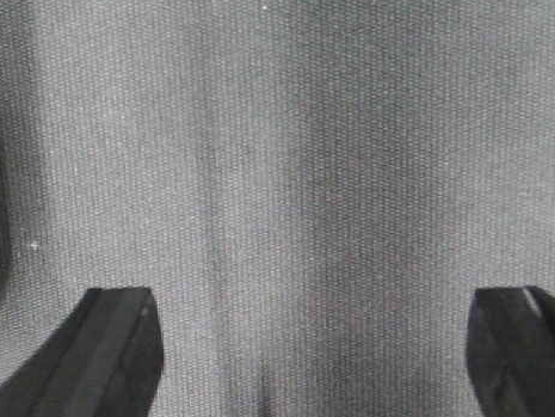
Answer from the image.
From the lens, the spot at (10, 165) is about 0.251 m away.
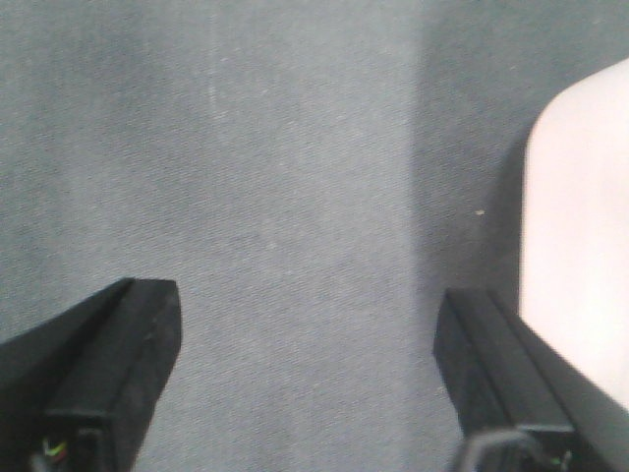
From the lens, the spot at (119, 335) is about 0.092 m away.
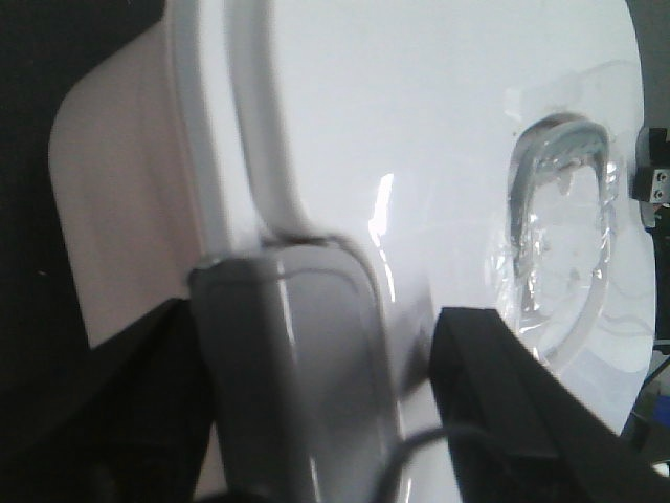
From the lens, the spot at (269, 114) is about 0.094 m away.
